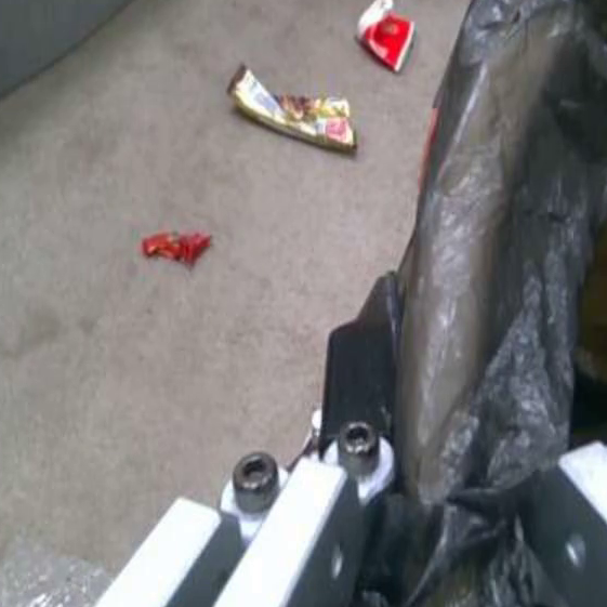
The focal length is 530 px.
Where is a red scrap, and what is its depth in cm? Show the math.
Location: (176, 246)
Endpoints: (141, 249), (206, 249)
Size in pixels = 206 - 141 = 65 px
Real size ≈ 7.1 cm
Distance from the camera = focal length · real size / size in pixels = 530 · 7.1 / 65 = 57.9 cm
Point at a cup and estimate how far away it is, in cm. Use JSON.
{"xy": [387, 33], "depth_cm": 98.8}
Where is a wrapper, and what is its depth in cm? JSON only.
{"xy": [292, 110], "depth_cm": 79.9}
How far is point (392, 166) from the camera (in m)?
0.782
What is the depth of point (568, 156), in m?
0.132
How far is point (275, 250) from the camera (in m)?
0.646
